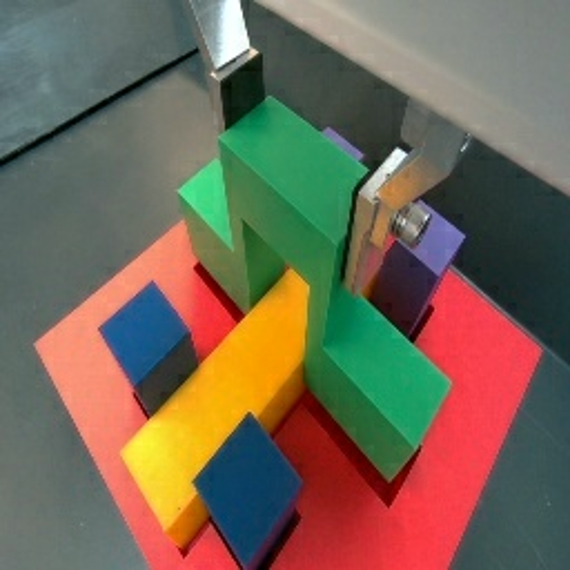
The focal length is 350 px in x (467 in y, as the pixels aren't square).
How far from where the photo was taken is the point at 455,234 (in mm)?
191

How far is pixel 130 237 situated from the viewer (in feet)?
1.05

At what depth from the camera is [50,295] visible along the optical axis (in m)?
0.29

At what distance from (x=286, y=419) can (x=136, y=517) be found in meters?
0.09

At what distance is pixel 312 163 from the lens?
13.7 cm

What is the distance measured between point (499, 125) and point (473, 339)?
0.630ft

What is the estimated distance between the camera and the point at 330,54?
12.62 inches

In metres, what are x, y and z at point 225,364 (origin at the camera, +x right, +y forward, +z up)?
(-0.027, 0.181, -0.031)

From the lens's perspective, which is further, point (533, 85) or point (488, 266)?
point (488, 266)

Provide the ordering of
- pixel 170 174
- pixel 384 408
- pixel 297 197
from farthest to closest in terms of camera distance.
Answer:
pixel 170 174 → pixel 384 408 → pixel 297 197

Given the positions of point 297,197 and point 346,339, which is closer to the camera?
point 297,197

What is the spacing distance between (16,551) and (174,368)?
0.495ft

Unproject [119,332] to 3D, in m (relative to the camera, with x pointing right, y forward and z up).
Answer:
(-0.072, 0.156, -0.016)

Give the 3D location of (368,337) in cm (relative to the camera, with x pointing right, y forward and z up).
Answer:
(4.3, 16.7, -1.9)

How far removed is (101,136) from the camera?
379 millimetres

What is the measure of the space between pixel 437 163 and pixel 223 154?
3.50 inches

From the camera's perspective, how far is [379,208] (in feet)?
0.35

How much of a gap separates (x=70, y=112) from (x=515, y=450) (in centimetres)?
48.5

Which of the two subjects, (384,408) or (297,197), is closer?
(297,197)

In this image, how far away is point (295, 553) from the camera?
16.9 centimetres

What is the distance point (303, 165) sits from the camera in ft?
0.45

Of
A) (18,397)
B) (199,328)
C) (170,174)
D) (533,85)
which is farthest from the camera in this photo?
(170,174)

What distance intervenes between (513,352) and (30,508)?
0.32 metres
